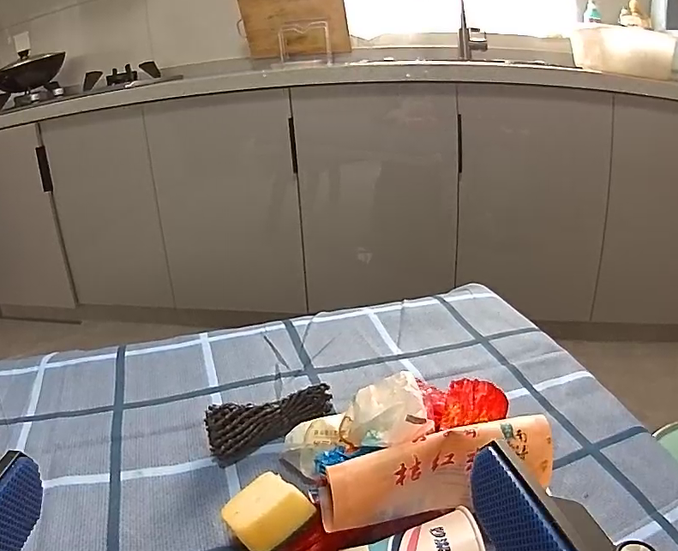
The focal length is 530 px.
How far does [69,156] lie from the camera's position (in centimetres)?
144.7

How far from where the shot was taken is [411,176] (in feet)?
4.434

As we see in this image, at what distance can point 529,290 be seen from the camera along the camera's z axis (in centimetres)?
143.4

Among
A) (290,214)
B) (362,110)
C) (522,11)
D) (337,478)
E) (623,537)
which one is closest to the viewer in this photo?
(337,478)

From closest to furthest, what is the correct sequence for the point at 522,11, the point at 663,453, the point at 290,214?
the point at 663,453 → the point at 290,214 → the point at 522,11

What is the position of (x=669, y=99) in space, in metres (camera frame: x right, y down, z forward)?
(0.893, -0.464, 1.152)

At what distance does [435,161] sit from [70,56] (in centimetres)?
156.3

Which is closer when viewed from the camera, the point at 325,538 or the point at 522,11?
the point at 325,538

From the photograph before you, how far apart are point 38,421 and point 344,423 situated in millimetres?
339

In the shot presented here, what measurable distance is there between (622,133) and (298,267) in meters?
0.981

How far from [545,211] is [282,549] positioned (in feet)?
4.012

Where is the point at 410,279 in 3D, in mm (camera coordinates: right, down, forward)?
(199, 11, 1472)

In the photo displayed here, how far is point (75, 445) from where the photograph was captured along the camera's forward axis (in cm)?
44.7

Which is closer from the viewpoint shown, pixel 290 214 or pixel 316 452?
pixel 316 452

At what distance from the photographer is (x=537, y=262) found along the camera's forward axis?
140.0 cm

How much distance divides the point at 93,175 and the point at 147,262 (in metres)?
0.324

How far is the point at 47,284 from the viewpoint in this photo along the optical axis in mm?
1646

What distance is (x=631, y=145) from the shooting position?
4.013 ft

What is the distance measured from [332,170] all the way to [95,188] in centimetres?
72.6

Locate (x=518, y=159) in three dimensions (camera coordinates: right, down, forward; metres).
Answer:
(0.468, -0.297, 1.293)

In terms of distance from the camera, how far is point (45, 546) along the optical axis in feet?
1.093

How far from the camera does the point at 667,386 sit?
125.4 cm

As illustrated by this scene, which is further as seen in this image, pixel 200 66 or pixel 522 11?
pixel 200 66
